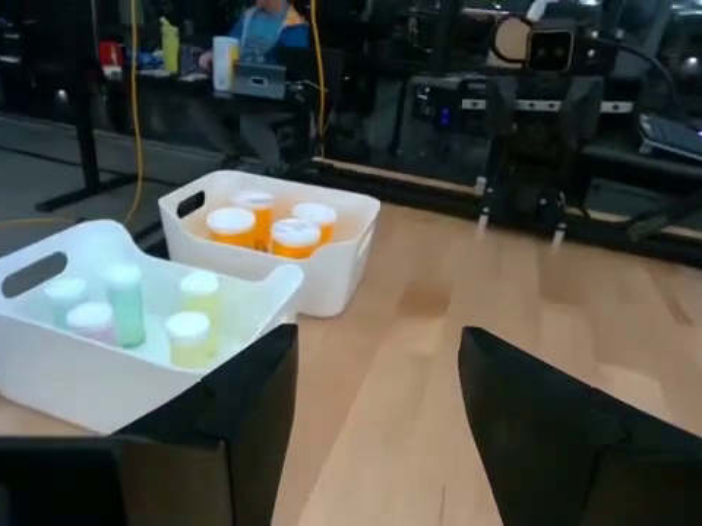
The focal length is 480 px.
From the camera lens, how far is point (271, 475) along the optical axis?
0.271ft

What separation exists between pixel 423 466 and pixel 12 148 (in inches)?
159.84

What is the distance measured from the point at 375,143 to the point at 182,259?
2215 mm

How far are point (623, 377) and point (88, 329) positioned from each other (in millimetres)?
426

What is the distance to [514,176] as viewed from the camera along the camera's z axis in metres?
0.681

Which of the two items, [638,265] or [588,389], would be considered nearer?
[588,389]

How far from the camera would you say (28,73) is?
3527 millimetres

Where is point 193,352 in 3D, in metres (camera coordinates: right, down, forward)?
(-0.101, 0.058, 0.300)

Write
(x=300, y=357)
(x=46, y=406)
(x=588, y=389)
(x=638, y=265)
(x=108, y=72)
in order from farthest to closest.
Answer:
(x=108, y=72), (x=638, y=265), (x=300, y=357), (x=46, y=406), (x=588, y=389)

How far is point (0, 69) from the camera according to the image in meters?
3.540

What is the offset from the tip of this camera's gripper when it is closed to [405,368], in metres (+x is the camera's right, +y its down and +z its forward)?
(0.038, 0.067, 0.282)

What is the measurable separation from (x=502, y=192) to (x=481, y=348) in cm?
64.4

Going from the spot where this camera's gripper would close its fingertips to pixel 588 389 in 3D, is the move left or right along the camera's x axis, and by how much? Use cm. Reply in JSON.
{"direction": "right", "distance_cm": 3.0}

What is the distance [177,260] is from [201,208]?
0.248ft

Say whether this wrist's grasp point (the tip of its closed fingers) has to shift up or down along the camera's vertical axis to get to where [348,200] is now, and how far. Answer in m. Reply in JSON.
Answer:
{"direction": "up", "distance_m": 0.087}

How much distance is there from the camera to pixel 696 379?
1.399ft

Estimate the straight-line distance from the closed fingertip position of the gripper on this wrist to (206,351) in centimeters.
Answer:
22.9

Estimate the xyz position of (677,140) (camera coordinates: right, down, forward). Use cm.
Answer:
(65.8, -24.6, 96.7)

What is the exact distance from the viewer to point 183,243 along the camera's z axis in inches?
17.38

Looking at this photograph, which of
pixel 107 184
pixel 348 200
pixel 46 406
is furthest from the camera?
pixel 107 184

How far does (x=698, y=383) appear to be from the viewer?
42.2cm

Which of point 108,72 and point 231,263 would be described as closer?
point 231,263

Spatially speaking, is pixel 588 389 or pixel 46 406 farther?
pixel 46 406

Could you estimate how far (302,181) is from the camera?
768 mm

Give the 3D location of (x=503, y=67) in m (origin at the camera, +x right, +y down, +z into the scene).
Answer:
(0.170, -0.217, 0.532)

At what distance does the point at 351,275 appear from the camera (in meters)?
0.447
